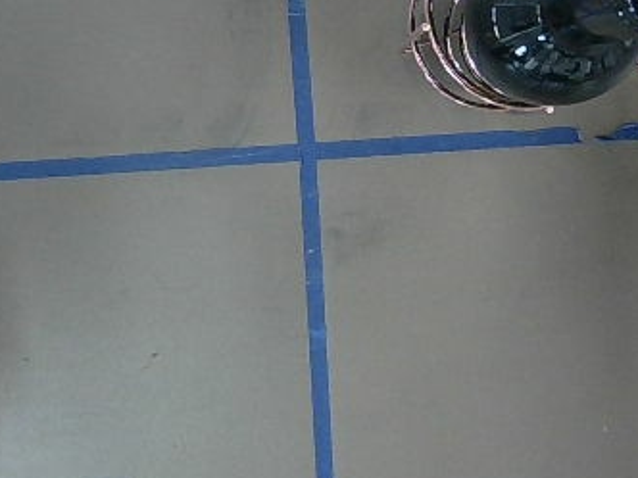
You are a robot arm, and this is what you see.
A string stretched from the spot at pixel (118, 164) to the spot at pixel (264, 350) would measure 13.3 cm.
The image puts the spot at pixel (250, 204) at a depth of 49.9 cm.
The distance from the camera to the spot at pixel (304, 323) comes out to 50.9 cm.
